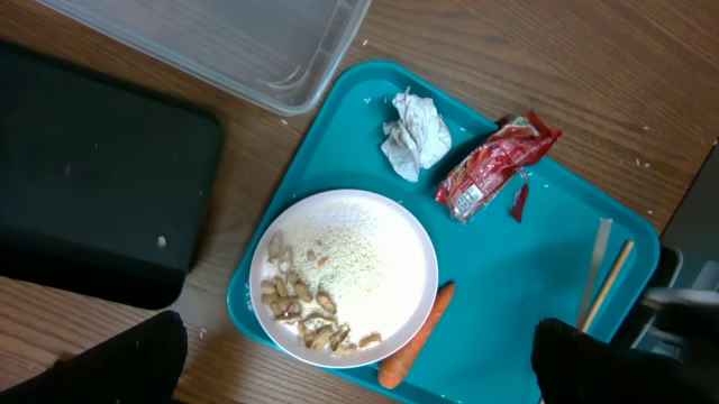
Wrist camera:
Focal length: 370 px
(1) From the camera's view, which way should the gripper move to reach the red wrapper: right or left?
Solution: Right.
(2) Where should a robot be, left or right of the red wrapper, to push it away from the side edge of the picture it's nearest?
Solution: Right.
